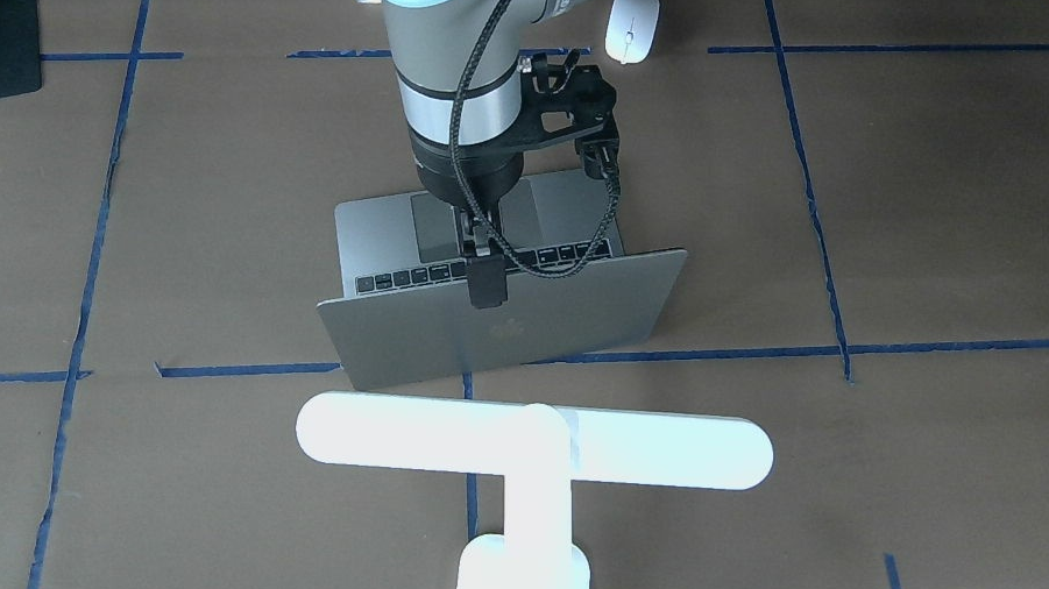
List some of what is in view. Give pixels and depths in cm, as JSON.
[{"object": "white computer mouse", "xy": [633, 14], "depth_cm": 100.7}]
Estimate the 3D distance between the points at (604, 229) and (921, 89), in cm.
46.5
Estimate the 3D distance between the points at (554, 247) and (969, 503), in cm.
49.0
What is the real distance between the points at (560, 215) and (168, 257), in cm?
43.0
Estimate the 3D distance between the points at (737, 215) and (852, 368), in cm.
20.8
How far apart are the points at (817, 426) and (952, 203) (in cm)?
33.2
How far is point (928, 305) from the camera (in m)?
0.89
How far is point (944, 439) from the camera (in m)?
0.82
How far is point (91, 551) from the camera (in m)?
0.75
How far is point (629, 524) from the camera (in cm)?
77.7
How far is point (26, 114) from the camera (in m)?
0.94
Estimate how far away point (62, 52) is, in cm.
97.0
